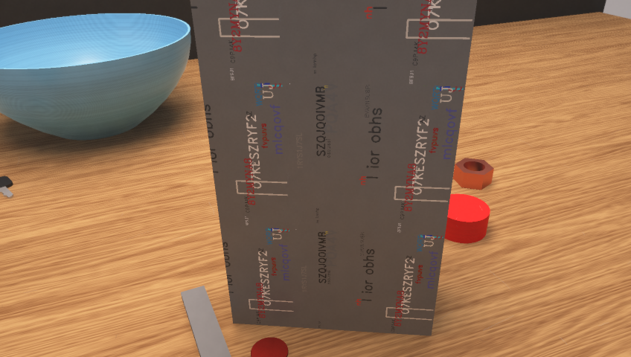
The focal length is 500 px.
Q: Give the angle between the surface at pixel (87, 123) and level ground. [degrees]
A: 48°
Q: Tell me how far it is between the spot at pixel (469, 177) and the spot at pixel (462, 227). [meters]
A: 0.092 metres
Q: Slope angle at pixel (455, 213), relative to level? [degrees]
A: 0°
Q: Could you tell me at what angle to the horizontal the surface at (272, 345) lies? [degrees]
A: 0°
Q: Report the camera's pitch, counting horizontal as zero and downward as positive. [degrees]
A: 30°
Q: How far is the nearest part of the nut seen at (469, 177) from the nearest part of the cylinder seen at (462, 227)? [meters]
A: 0.049 metres
